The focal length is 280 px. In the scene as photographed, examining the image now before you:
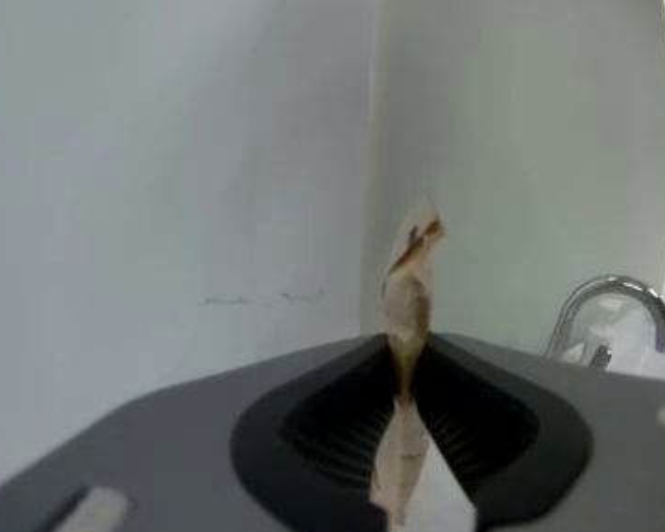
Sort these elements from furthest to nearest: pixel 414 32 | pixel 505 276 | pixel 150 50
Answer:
pixel 505 276, pixel 414 32, pixel 150 50

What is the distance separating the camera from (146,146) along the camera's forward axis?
8.65 inches

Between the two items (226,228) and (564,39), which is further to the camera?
(564,39)

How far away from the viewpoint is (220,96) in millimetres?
215

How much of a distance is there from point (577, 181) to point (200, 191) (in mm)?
739

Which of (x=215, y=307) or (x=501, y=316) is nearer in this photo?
(x=215, y=307)

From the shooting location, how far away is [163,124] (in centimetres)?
21.6

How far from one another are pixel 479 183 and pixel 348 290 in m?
0.33

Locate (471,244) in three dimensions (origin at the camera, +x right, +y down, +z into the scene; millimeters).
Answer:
(252, -32, 465)

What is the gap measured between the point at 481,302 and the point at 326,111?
46.1cm

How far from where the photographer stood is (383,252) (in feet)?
1.44

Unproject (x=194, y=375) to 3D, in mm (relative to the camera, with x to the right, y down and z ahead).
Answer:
(-144, 116, 288)

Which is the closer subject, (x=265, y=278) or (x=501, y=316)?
(x=265, y=278)

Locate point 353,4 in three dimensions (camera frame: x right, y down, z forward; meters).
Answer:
(0.008, -0.253, 0.199)

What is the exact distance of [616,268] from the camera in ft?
1.94

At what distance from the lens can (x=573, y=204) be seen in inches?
19.31

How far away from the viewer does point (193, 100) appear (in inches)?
8.39

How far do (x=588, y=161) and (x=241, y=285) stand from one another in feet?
2.54

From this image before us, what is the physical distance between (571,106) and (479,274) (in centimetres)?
46.6

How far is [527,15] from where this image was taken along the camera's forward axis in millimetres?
342

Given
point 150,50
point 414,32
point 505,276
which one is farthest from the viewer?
point 505,276

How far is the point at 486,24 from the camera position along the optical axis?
1.126 feet

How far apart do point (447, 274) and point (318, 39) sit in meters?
0.41
